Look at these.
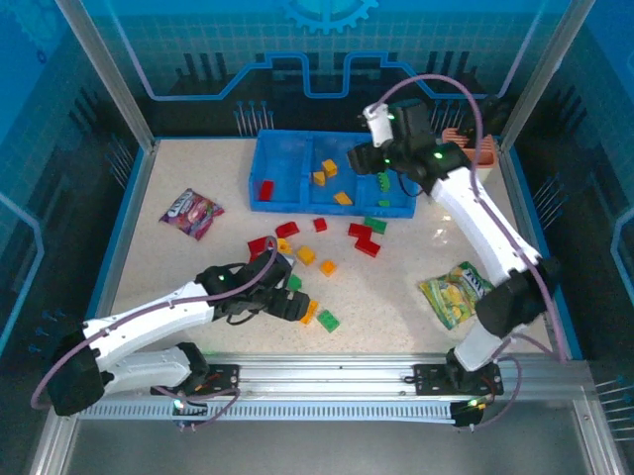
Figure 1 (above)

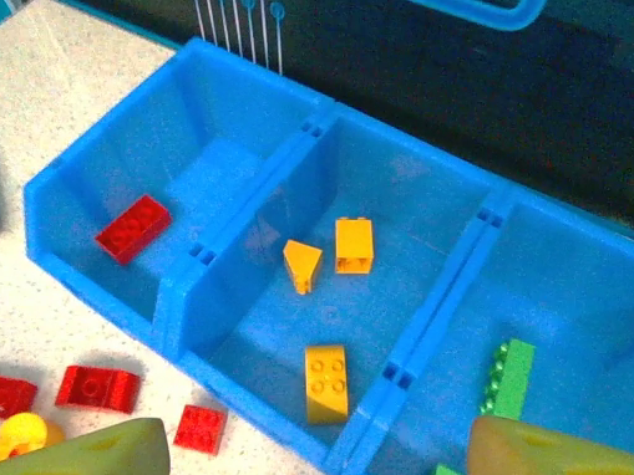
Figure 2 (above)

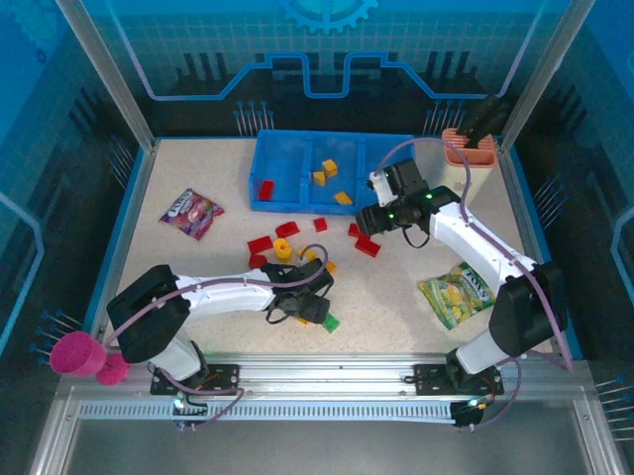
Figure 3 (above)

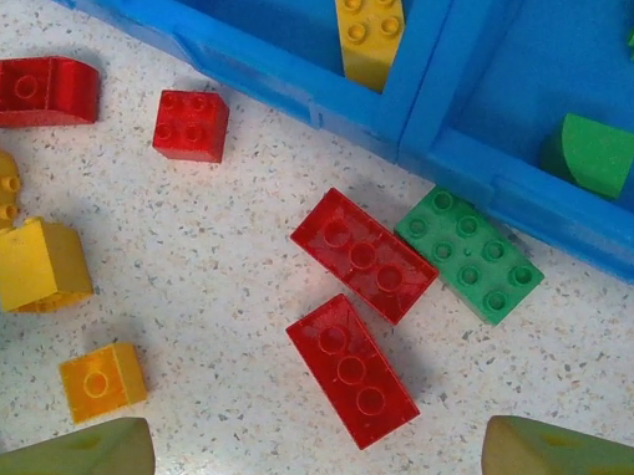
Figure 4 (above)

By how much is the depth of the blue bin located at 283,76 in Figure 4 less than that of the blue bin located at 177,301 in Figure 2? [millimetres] 123 mm
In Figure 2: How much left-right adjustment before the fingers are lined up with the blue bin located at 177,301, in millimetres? 91 mm left
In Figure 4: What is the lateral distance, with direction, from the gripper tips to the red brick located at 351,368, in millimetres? 17 mm right
